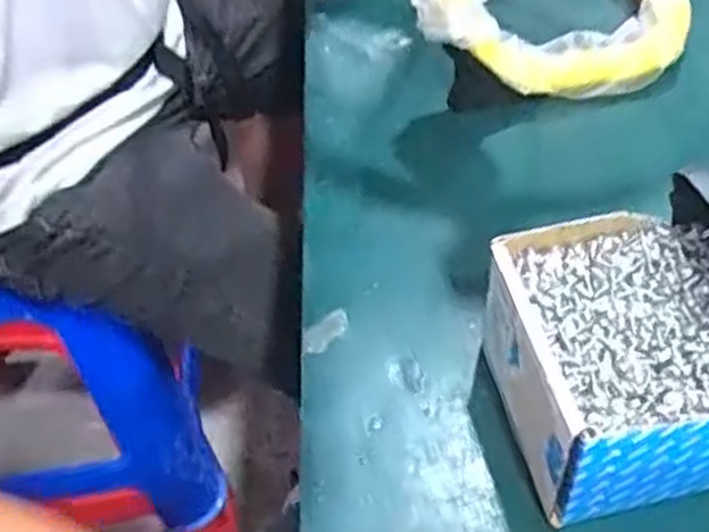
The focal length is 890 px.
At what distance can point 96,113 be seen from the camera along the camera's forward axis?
718 millimetres

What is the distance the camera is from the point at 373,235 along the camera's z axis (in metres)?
0.491

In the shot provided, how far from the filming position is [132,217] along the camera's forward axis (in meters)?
0.707

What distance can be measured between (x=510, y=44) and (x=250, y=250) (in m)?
0.278

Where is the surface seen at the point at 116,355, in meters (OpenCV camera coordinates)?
(-0.237, 0.088, 0.924)

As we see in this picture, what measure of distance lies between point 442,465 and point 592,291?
10.2 cm

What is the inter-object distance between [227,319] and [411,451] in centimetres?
35.5

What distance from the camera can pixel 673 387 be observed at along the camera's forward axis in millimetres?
356

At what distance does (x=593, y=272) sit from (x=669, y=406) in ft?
0.232

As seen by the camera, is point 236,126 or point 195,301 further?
point 236,126

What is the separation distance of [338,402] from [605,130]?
248mm

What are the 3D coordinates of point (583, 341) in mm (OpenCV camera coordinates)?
(97, 32, 373)

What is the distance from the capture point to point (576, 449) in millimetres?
334

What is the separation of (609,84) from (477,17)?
0.351 ft

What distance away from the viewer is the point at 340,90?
0.585 m

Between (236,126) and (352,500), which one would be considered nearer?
(352,500)

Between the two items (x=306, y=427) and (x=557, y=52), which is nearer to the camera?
(x=306, y=427)

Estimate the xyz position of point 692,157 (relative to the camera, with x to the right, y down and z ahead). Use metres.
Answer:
(0.205, -0.066, 0.526)

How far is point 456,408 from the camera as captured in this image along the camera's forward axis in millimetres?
422

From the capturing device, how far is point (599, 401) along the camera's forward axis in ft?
1.172

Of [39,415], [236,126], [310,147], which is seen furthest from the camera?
[39,415]

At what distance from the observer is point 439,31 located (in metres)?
0.504

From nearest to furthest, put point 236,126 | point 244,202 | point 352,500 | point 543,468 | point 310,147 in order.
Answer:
point 543,468, point 352,500, point 310,147, point 244,202, point 236,126
